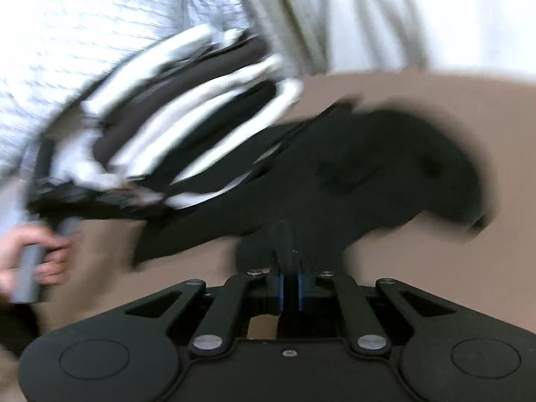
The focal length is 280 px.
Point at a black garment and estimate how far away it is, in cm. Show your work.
Location: (254, 99)
Opposite edges: (200, 124), (216, 144)
Apparent span = sqrt((216 - 200)^2 + (144 - 124)^2) = 26 px
Physical span ≈ 4.6 cm
Depth = focal length * physical span / apparent span = 280 * 4.6 / 26 = 49.5 cm
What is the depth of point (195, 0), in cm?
91.7
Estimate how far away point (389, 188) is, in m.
0.262
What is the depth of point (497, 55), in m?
0.451
